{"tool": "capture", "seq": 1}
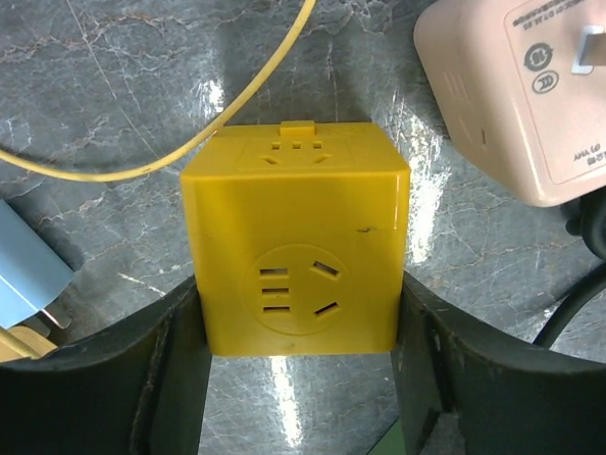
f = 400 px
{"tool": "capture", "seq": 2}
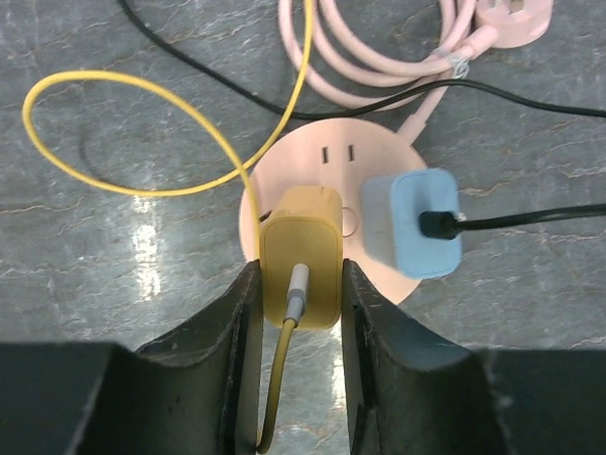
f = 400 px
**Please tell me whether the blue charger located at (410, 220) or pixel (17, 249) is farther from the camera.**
pixel (17, 249)

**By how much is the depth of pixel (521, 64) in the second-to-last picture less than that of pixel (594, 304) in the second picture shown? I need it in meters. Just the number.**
0.163

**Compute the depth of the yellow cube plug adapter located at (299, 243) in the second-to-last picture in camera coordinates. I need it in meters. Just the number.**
0.104

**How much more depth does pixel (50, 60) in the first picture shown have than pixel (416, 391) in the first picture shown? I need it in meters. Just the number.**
0.034

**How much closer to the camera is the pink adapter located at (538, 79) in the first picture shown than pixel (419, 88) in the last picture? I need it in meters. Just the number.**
0.123

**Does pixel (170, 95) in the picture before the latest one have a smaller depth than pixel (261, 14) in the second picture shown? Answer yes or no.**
Yes.

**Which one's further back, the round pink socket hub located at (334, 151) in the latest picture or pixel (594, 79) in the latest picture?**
pixel (594, 79) in the latest picture

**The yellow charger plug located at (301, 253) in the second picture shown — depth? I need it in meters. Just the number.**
0.134

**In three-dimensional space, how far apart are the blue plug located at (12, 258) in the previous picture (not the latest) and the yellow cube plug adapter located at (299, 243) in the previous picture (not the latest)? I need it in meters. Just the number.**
0.120

